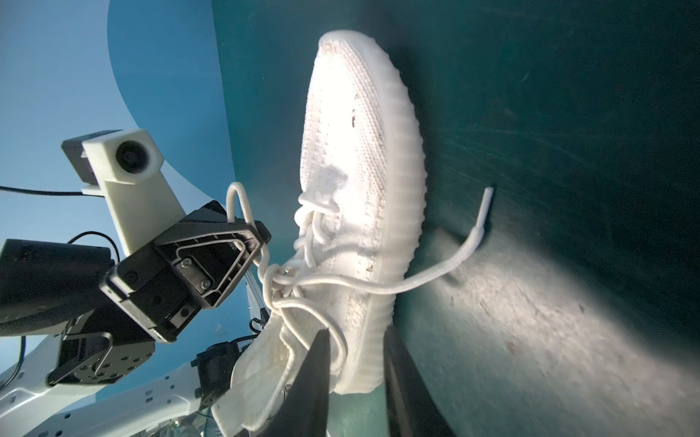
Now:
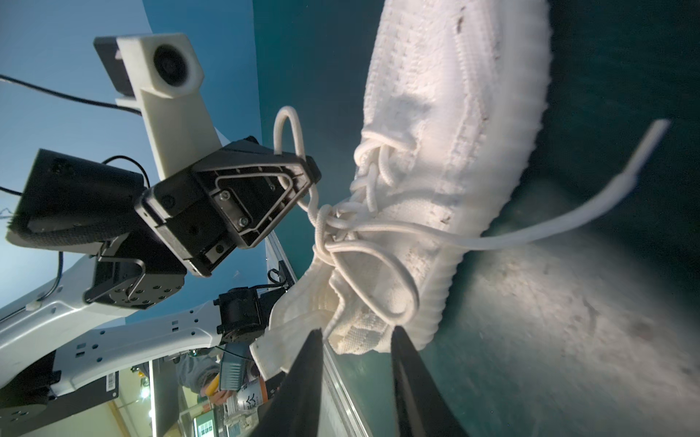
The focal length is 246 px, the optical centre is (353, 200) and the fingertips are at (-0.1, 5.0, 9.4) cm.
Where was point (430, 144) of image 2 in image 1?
[349, 208]
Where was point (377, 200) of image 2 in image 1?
[314, 257]
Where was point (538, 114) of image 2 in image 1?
[421, 182]
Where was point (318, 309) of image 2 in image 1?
[280, 360]
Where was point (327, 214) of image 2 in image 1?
[274, 273]
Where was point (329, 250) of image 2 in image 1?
[276, 307]
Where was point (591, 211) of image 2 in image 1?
[461, 256]
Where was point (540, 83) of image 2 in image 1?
[416, 160]
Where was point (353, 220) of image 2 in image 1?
[296, 275]
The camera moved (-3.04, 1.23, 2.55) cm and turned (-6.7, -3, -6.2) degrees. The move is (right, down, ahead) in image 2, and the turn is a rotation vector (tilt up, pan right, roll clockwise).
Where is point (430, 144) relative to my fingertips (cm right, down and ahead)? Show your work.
Match in image 1: (349, 208)
Lens distortion: small
Without the rotation = (349, 208) rotated by (6.7, 3, 6.2) degrees = (363, 179)
Parallax in x = 363 - 430 = -67 px
Pixels from centre = 363 - 353 = 10 px
Depth = (focal length * move right - pixels from centre * move ahead) / parallax = (246 * (-3.04) - 10 * 2.55) / (-67) = (-747.84 - 25.5) / (-67) = -773.34 / (-67) = 11.5 cm
Right of the camera = (x - centre x) * depth / focal length = (430 - 353) * 11.5 / 246 = 3.6 cm
Down from the camera = (y - centre y) * depth / focal length = (144 - 200) * 11.5 / 246 = -2.6 cm
From the fingertips = (right, down, depth) - fingertips = (3.6, -2.6, 11.5) - (-0.1, 5.0, 9.4) = (3.7, -7.6, 2.1) cm
Between the fingers? no
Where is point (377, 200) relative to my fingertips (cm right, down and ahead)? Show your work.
Match in image 1: (314, 257)
Lens distortion: small
Without the rotation = (314, 257) rotated by (6.7, 3, 6.2) degrees = (323, 223)
Parallax in x = 323 - 377 = -54 px
Pixels from centre = 323 - 353 = -30 px
Depth = (focal length * move right - pixels from centre * move ahead) / parallax = (246 * (-3.04) - (-30) * 2.55) / (-54) = (-747.84 - (-76.5)) / (-54) = -671.34 / (-54) = 12.4 cm
Right of the camera = (x - centre x) * depth / focal length = (377 - 353) * 12.4 / 246 = 1.2 cm
Down from the camera = (y - centre y) * depth / focal length = (200 - 200) * 12.4 / 246 = 0.0 cm
From the fingertips = (right, down, depth) - fingertips = (1.2, 0.0, 12.4) - (-0.1, 5.0, 9.4) = (1.3, -5.0, 3.0) cm
Between the fingers? no
